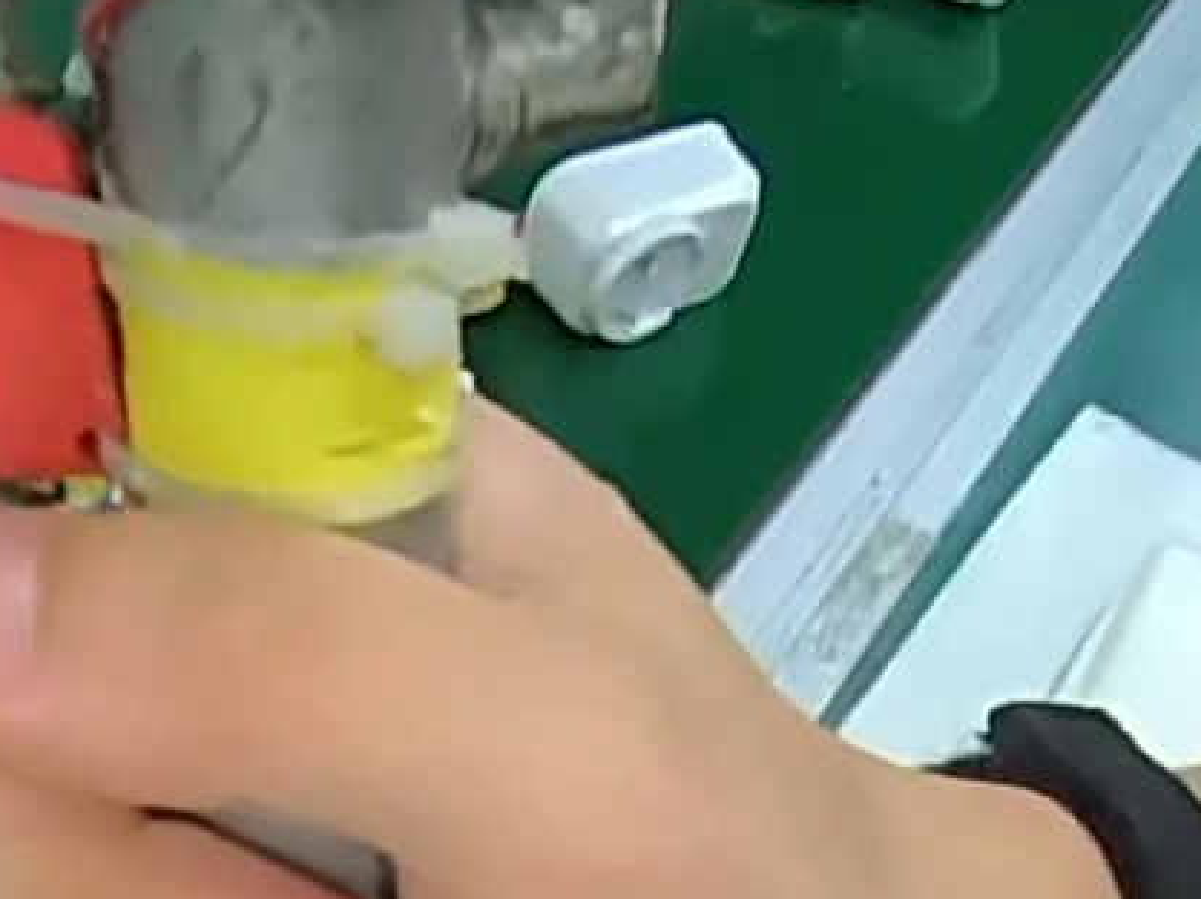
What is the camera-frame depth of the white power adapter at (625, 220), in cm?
50.5
